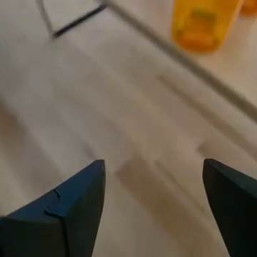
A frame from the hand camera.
**alignment move for the orange bottle at pixel (202, 26) (inches)? Return JSON. Use signs: + is left and down.**
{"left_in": -1.3, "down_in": -2.6}

**If we only count the gripper's forward direction, how far is the orange bottle at pixel (202, 26) from the fingertips (inches)? Return JSON.**
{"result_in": 2.7}

